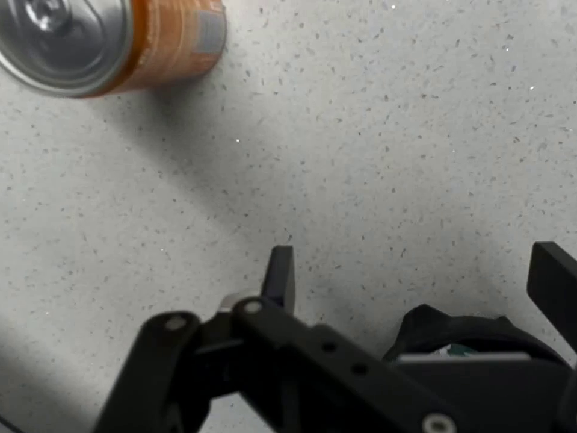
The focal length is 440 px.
range the spot at pixel (80, 288) to the spot at pixel (398, 44) (centimeters): 25.3
camera range to the spot at pixel (80, 288) (centimeters): 30.8
the spot at pixel (265, 214) range from camera (centimeters): 27.0
the spot at pixel (427, 235) depth (from camera) (centimeters): 25.9
the spot at pixel (398, 44) distance from viewpoint (centimeters): 22.4
the spot at pixel (292, 163) depth value (centimeters): 25.6
est. distance the spot at pixel (292, 163) to the spot at pixel (282, 271) (centimeters): 12.6
sensor-to-spot at pixel (53, 380) distance (centimeters): 34.1
